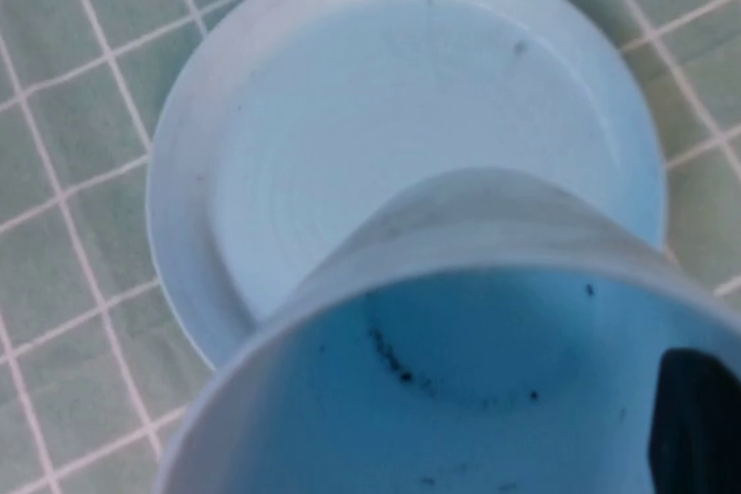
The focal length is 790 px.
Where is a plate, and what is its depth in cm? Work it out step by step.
Pixel: (331, 112)
Edge pixels: (147, 196), (626, 68)
Apparent size = √((626 - 147)² + (196 - 68)²) = 496 px
Physical size ≈ 20.3 cm
Depth = focal length × physical size / apparent size = 790 × 20.3 / 496 = 32.3 cm
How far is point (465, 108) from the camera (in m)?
0.333
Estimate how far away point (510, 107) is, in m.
0.331
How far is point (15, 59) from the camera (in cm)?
36.1
